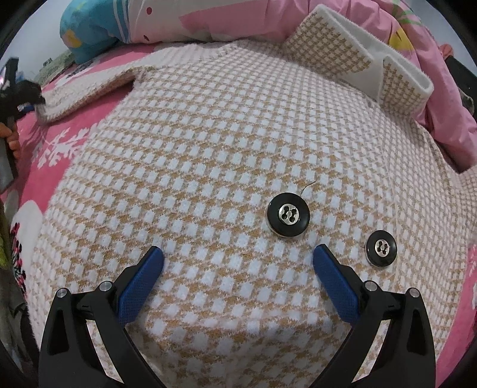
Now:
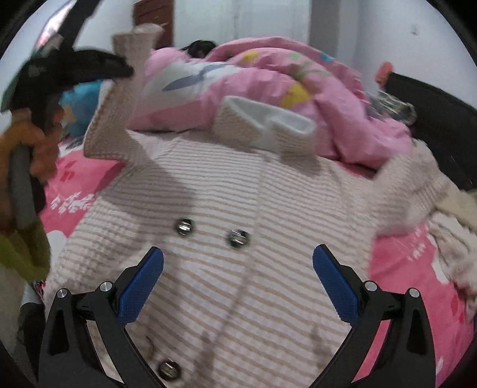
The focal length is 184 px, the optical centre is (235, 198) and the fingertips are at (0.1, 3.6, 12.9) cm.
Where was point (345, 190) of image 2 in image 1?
[446, 179]
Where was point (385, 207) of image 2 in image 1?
[472, 215]
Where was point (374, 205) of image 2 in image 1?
[464, 207]
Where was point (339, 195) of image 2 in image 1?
[441, 182]
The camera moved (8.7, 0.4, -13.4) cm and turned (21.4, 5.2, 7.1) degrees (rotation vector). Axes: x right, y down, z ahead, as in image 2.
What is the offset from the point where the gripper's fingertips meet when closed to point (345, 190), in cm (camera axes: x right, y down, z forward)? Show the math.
In image 1: (446, 179)
Lens distortion: too large to triangulate
Estimated depth ≈ 29.1 cm
Right of the camera ≈ 19.9 cm
Down from the camera ≈ -1.3 cm
Offset = (right, down, depth) - fingertips = (19.9, -1.3, 29.1) - (0.1, 3.6, 12.9) = (19.8, -4.9, 16.2) cm
Between the fingers? no
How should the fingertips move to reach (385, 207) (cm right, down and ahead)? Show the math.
In image 1: (472, 215)
Lens distortion: too large to triangulate
Estimated depth ≈ 23.1 cm
Right of the camera ≈ 25.0 cm
Down from the camera ≈ 1.5 cm
Offset = (right, down, depth) - fingertips = (25.0, 1.5, 23.1) - (0.1, 3.6, 12.9) = (24.9, -2.1, 10.2) cm
Between the fingers? no
